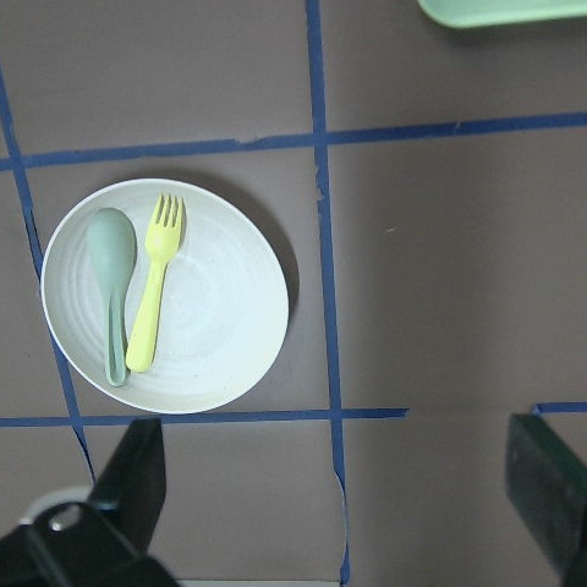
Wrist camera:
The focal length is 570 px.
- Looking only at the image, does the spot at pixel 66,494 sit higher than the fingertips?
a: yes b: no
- b
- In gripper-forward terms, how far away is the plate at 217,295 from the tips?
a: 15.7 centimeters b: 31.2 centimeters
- b
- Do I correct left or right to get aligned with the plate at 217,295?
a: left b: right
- a
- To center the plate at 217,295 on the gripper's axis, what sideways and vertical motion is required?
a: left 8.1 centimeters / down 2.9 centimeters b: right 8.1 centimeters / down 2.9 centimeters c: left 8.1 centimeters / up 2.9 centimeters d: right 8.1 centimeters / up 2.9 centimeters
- a
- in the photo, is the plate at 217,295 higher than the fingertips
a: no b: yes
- b
